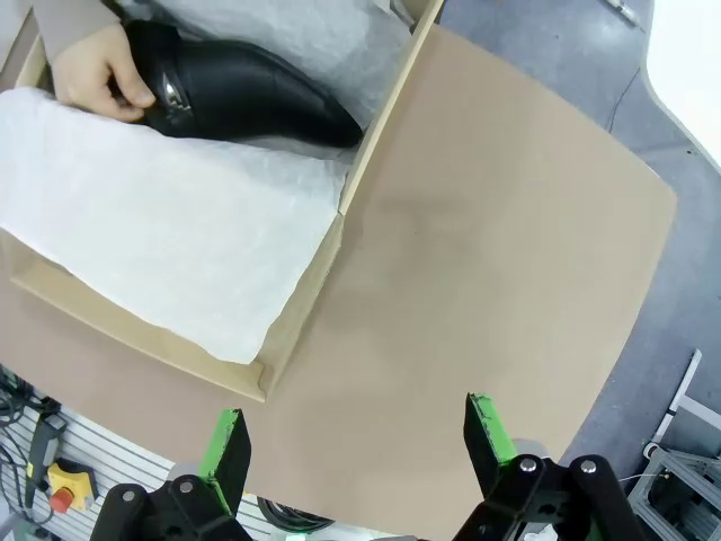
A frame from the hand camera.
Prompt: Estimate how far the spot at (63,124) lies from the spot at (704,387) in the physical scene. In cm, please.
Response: 248.8 centimetres

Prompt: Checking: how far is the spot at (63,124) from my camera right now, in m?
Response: 0.262 metres

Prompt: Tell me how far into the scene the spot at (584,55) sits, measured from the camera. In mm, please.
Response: 1230 millimetres

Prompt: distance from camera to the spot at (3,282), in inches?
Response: 15.4 inches

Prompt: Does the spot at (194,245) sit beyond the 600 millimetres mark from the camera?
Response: no

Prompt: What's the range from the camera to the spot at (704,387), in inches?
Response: 60.2 inches

